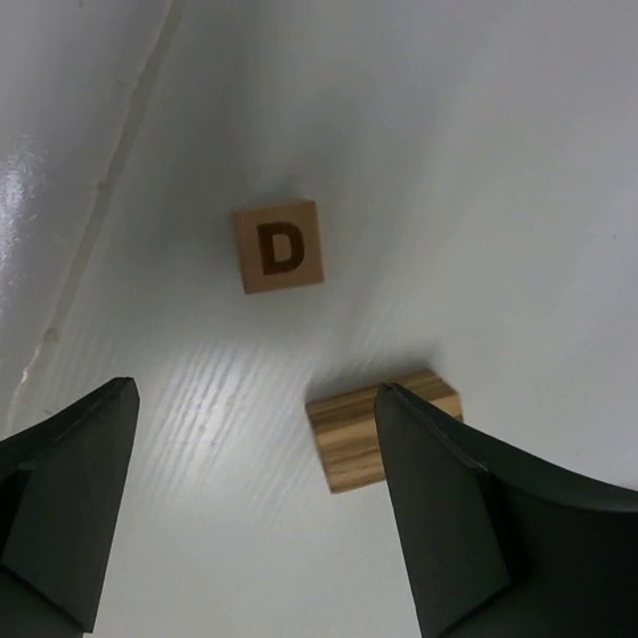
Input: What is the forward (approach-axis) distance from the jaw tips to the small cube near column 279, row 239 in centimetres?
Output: Roughly 6.4cm.
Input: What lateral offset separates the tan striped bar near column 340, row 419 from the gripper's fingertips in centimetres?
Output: Right: 3.6cm.
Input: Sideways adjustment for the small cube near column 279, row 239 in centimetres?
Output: Right: 1.0cm.
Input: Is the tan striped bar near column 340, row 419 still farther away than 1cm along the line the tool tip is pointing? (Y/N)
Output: Y.
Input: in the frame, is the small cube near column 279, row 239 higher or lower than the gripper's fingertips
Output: Higher.
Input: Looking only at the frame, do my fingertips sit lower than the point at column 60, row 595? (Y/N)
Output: N.
